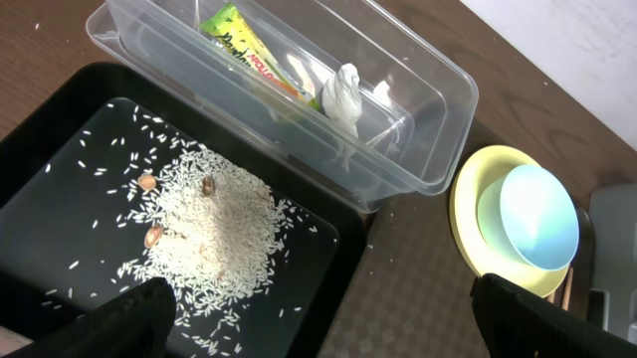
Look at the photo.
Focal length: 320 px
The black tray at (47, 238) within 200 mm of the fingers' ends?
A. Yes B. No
B
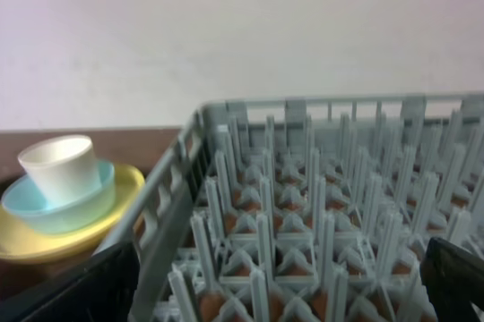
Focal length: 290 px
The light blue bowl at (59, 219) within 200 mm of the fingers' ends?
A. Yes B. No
B
